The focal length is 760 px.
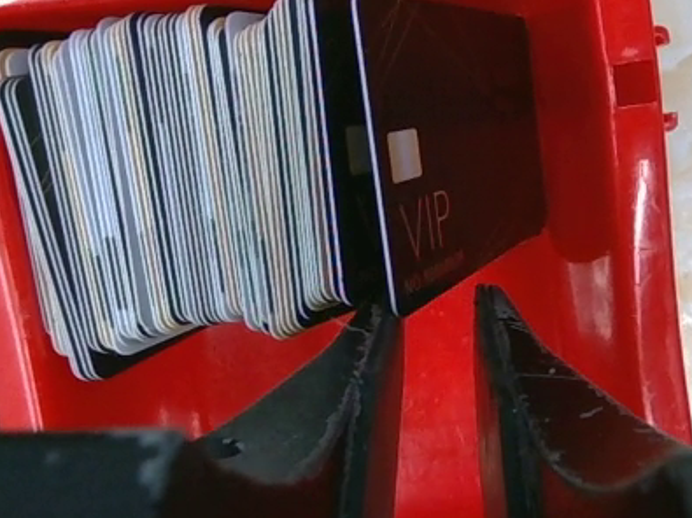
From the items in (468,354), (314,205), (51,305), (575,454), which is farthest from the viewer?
(468,354)

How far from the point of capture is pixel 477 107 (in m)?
0.143

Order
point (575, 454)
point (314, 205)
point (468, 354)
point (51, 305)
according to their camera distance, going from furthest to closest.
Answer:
point (468, 354)
point (51, 305)
point (314, 205)
point (575, 454)

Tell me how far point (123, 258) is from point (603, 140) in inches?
3.42

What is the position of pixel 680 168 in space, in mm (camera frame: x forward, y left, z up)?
(193, -90, 24)

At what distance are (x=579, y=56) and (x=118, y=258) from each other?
0.297 ft

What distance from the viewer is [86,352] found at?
0.467 feet

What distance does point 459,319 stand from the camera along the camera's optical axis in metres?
0.201

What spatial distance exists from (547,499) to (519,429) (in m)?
0.019

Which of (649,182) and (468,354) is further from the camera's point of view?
(468,354)

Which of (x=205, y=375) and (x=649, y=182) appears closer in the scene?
(x=649, y=182)

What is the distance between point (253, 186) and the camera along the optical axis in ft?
0.409

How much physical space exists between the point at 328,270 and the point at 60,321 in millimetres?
52

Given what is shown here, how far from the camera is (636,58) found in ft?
0.413

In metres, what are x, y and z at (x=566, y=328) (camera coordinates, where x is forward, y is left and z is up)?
(0.178, -0.053, -0.017)

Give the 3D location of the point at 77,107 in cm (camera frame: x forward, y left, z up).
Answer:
(13.2, 4.5, 2.6)

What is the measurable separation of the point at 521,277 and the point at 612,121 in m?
0.066

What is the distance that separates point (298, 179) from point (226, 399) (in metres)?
0.100

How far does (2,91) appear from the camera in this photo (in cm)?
13.4

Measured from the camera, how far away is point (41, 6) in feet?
0.450

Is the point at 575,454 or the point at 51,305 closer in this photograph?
the point at 575,454

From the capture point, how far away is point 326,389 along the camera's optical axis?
0.093 metres

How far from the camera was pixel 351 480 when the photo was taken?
0.079 meters
